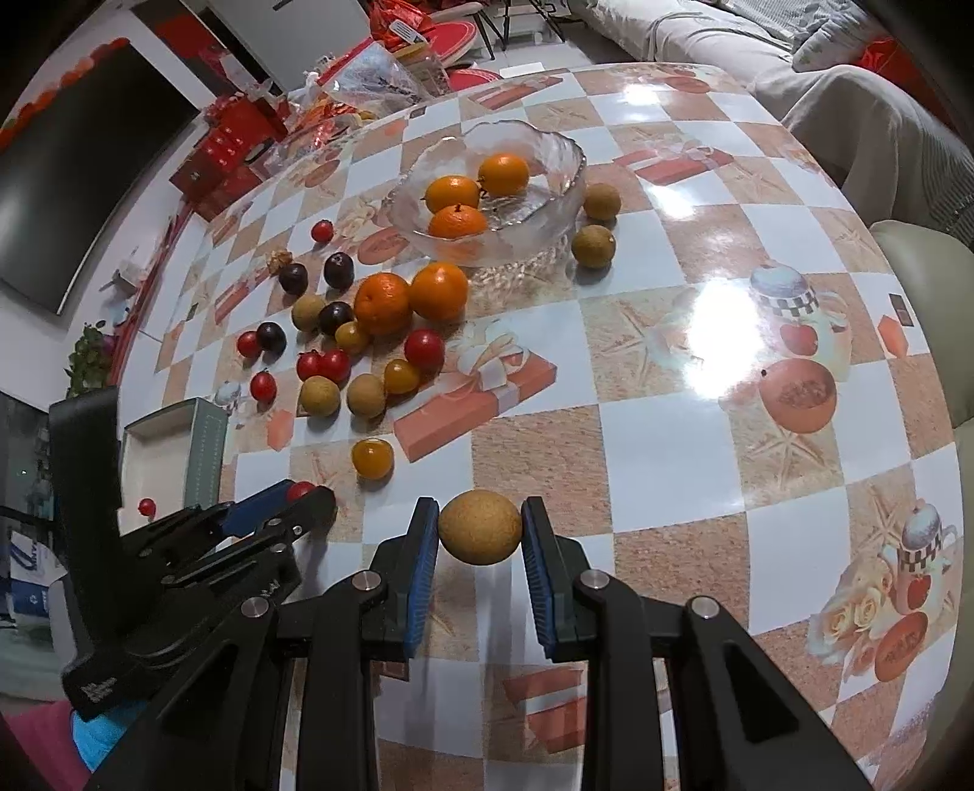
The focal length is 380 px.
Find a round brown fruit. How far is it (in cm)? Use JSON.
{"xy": [480, 518], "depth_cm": 10.9}
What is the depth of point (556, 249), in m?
0.214
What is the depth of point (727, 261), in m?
0.174
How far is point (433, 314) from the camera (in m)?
0.205
